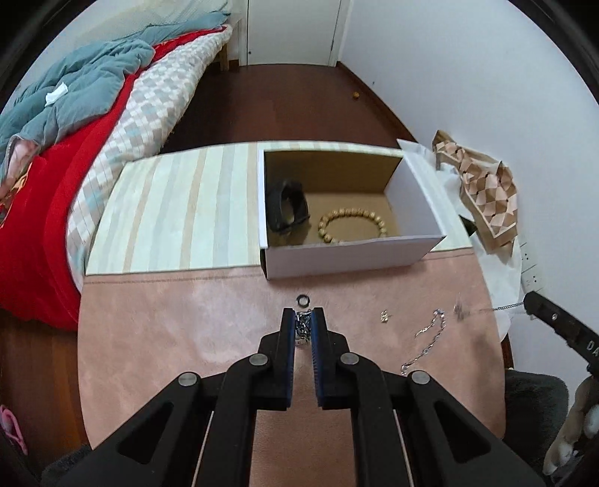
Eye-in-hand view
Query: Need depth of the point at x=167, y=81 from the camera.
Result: 43.1 centimetres
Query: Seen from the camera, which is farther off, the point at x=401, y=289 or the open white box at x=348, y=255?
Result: The point at x=401, y=289
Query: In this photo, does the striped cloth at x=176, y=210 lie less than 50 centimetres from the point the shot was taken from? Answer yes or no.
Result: Yes
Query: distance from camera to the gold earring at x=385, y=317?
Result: 23.1 centimetres
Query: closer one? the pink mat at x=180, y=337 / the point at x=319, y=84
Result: The pink mat at x=180, y=337
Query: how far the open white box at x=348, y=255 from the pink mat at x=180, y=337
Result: 18.5 centimetres
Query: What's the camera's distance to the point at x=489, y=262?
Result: 58.8 centimetres
